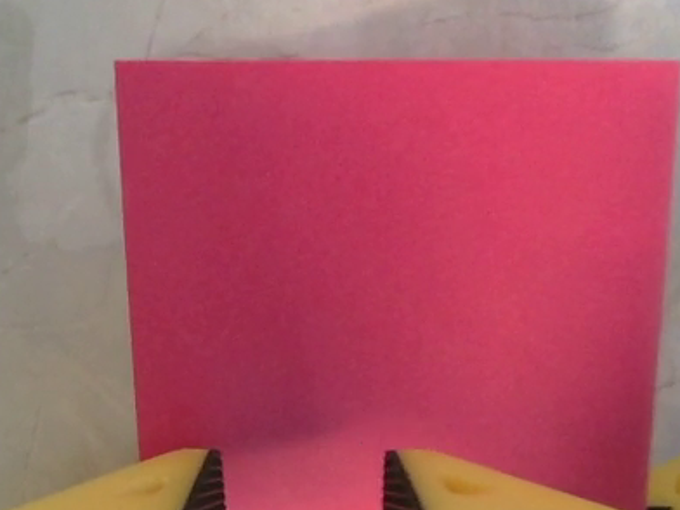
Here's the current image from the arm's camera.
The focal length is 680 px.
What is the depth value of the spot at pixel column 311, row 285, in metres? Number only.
0.098
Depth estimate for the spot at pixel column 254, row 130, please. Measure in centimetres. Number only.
9.0
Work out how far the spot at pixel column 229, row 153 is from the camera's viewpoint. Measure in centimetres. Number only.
8.9
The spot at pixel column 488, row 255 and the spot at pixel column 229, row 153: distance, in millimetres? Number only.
46
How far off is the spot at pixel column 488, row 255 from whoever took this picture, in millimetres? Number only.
111
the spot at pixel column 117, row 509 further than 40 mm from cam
yes
